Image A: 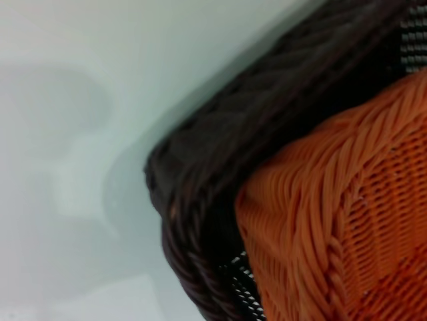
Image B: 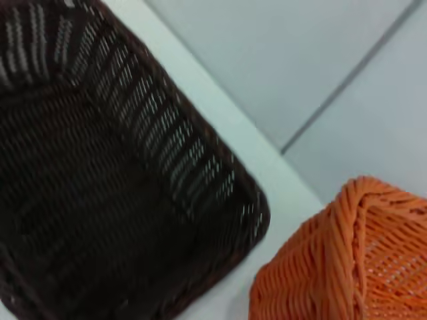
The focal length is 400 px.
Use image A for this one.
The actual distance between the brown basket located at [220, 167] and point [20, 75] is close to 11.2 cm.
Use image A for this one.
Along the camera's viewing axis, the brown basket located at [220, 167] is 17.5 cm out.
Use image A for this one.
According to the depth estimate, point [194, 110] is 27.1 cm from the camera.
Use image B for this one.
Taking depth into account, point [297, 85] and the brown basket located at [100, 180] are 25.5 cm apart.
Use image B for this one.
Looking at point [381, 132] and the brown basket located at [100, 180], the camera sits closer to the brown basket located at [100, 180].
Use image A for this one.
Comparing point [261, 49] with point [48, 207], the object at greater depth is point [261, 49].
